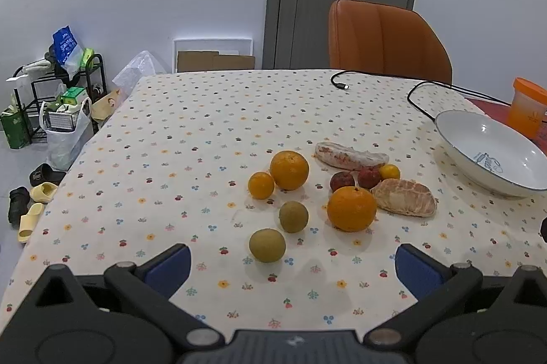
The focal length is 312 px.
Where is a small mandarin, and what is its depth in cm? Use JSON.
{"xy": [262, 185], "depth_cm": 29.2}
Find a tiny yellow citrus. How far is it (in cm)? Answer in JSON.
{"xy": [390, 171], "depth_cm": 32.9}
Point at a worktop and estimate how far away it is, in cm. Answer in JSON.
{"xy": [165, 153], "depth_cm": 34.8}
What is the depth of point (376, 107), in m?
0.517
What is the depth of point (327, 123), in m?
0.447
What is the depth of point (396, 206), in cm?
30.0
